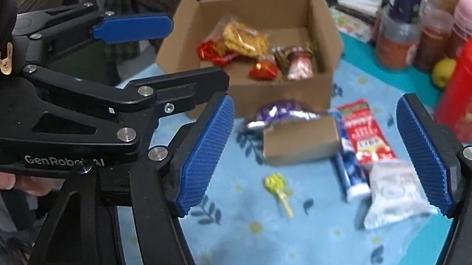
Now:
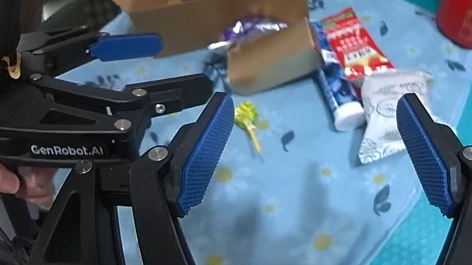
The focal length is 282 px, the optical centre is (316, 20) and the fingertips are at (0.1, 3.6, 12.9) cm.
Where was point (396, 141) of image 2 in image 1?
[392, 214]
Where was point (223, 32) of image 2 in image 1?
[260, 112]
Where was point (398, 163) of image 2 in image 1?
[391, 230]
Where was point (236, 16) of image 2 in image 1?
[271, 100]
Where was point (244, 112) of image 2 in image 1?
[276, 182]
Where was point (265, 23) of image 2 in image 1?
[297, 111]
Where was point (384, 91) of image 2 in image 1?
[387, 179]
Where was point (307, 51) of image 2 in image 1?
[332, 142]
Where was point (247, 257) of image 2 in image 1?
out of view
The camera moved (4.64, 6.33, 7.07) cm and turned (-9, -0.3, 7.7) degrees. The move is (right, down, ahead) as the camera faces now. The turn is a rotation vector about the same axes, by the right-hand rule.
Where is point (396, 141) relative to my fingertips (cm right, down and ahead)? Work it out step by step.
Same point in image 1: (392, 214)
Lens distortion: too large to triangulate
Estimated depth ≈ 21.2 cm
Right of the camera ≈ 6.7 cm
Down from the camera ≈ 10.1 cm
From the fingertips = (right, down, depth) - fingertips = (6.7, 10.1, 21.2) - (0.1, 3.6, 12.9) = (6.6, 6.5, 8.3) cm
Between the fingers? no
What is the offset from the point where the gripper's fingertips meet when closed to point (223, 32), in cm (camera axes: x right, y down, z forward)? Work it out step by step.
Same point in image 1: (260, 112)
Lens distortion: small
Corrected for the turn = (260, 112) rotated by (9, 0.3, -7.7) degrees = (273, 71)
Shift in x = 273 - 223 = 50 px
Pixels from centre = 273 - 316 = -43 px
Depth = (focal length · move right - pixels from centre · move ahead) / shift = (282 · 4.64 - (-43) · 7.07) / 50 = (1308.48 - (-304.01)) / 50 = 1612.49 / 50 = 32.2 cm
Right of the camera ≈ -11.1 cm
Down from the camera ≈ 1.4 cm
From the fingertips = (right, down, depth) - fingertips = (-11.1, 1.4, 32.2) - (0.1, 3.6, 12.9) = (-11.2, -2.2, 19.3) cm
Between the fingers? no
